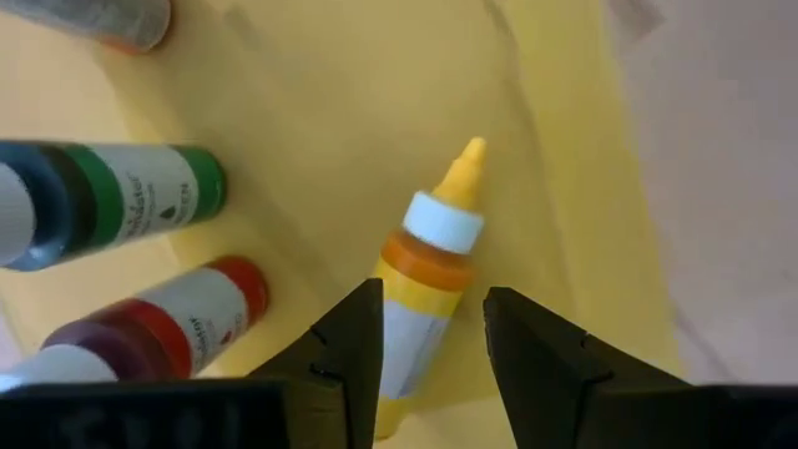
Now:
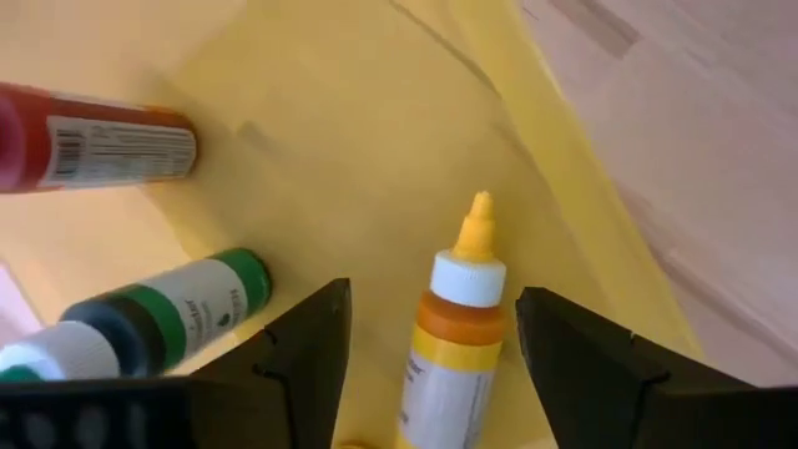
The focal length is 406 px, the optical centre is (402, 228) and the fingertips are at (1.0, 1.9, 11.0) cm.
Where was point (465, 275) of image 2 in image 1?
[442, 218]
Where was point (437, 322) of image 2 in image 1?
[404, 258]
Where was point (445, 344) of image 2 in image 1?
[408, 282]
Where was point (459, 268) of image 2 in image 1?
[438, 210]
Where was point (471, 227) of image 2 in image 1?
[460, 170]
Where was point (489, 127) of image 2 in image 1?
[497, 80]
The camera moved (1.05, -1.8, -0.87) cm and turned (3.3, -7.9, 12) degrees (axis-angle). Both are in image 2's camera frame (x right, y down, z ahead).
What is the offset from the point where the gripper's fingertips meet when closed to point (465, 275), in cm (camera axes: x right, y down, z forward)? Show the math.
Match in image 1: (442, 218)
Lens distortion: small
With the camera's turn undone = (442, 218) rotated by (-3.3, 7.9, -12) degrees = (499, 227)
Disparity in y = 227 - 275 = -48 px
Pixels from centre = 227 - 228 = -1 px
Depth = (focal length × move down - pixels from centre × move ahead) / disparity = (406 × (-1.8) - (-1) × (-0.87)) / (-48) = (-730.8 - 0.87) / (-48) = -731.67 / (-48) = 15.2 cm
Right of the camera = (x - centre x) × depth / focal length = (465 - 402) × 15.2 / 406 = 2.4 cm
Down from the camera = (y - centre y) × depth / focal length = (275 - 228) × 15.2 / 406 = 1.8 cm
Offset = (right, down, depth) - fingertips = (2.4, 1.8, 15.2) - (1.0, 1.9, 11.0) = (1.4, -0.1, 4.2) cm
Between the fingers? no
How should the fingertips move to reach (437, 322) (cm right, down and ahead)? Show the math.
Match in image 1: (404, 258)
Lens distortion: small
With the camera's turn undone = (404, 258) rotated by (-3.3, 7.9, -12) degrees = (469, 275)
Disparity in y = 275 - 322 = -47 px
Pixels from centre = 275 - 228 = 47 px
Depth = (focal length × move down - pixels from centre × move ahead) / disparity = (406 × (-1.8) - 47 × (-0.87)) / (-47) = (-730.8 - (-40.89)) / (-47) = -689.91 / (-47) = 14.7 cm
Right of the camera = (x - centre x) × depth / focal length = (437 - 402) × 14.7 / 406 = 1.3 cm
Down from the camera = (y - centre y) × depth / focal length = (322 - 228) × 14.7 / 406 = 3.4 cm
Offset = (right, down, depth) - fingertips = (1.3, 3.4, 14.7) - (1.0, 1.9, 11.0) = (0.3, 1.5, 3.7) cm
Between the fingers? no
